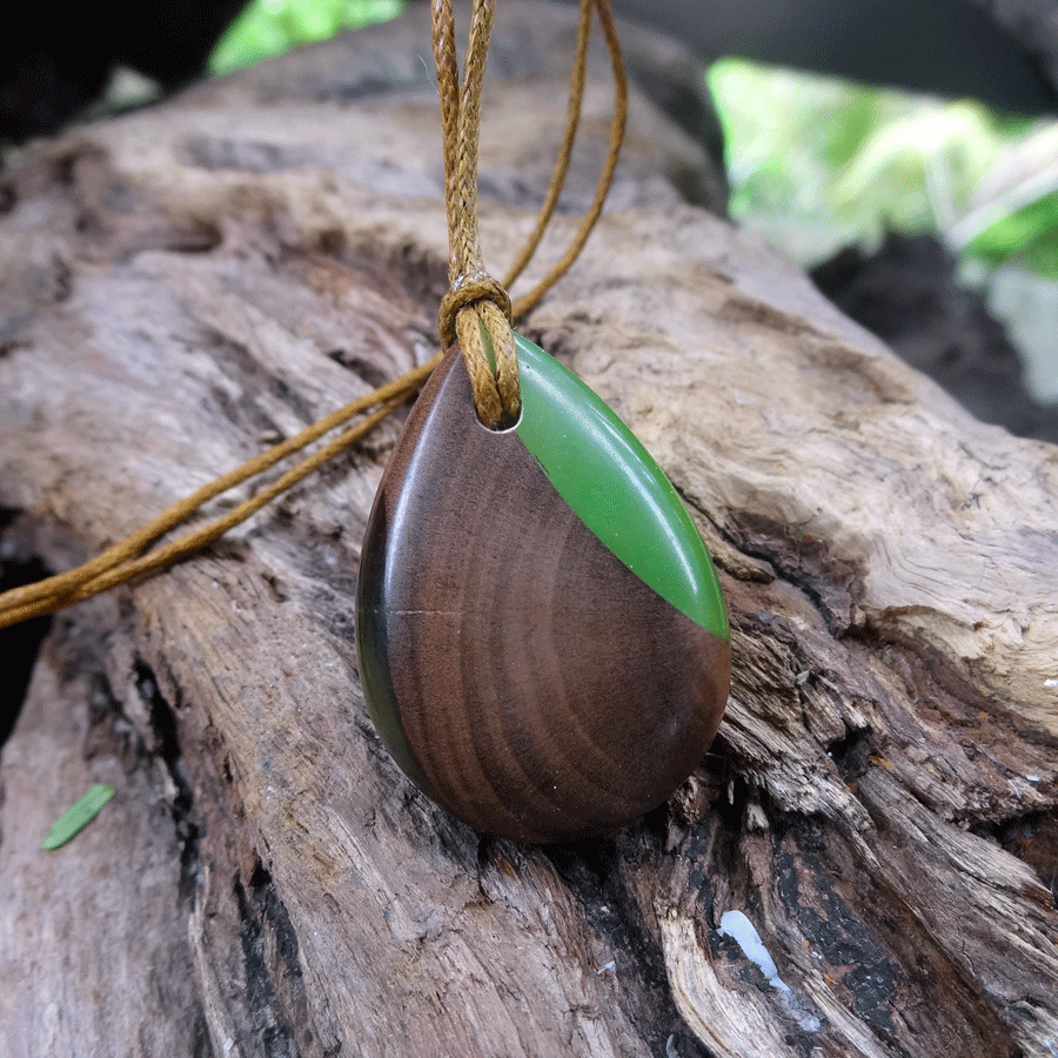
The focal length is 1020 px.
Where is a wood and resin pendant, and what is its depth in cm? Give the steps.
Position in the image: (536, 611)
Edge pixels: (455, 350), (582, 837)
Apparent size = √((582 - 455)² + (837 - 350)²) = 503 px
Physical size ≈ 4.0 cm
Depth = focal length × physical size / apparent size = 1020 × 4.0 / 503 = 8.1 cm
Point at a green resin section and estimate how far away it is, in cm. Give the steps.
Position in the image: (616, 487)
Edge pixels: (515, 336), (727, 637)
Apparent size = √((727 - 515)² + (637 - 336)²) = 368 px
Physical size ≈ 3.0 cm
Depth = focal length × physical size / apparent size = 1020 × 3.0 / 368 = 8.3 cm
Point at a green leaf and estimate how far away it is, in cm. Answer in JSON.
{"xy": [78, 816], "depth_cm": 10.4}
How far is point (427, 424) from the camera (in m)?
0.084
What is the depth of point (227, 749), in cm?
9.6
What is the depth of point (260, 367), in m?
0.132
